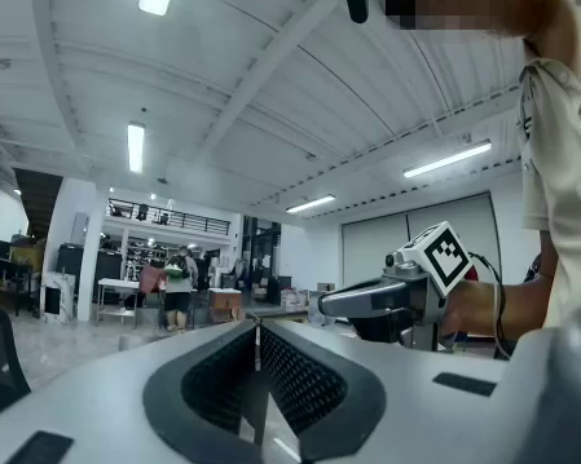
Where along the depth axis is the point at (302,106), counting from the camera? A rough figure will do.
About 1.9 m from the camera.

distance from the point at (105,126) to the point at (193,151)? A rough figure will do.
Straight line: 1.3 m.

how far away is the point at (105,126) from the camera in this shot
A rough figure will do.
About 1.7 m.

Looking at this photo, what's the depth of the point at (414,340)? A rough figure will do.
Close to 0.2 m.

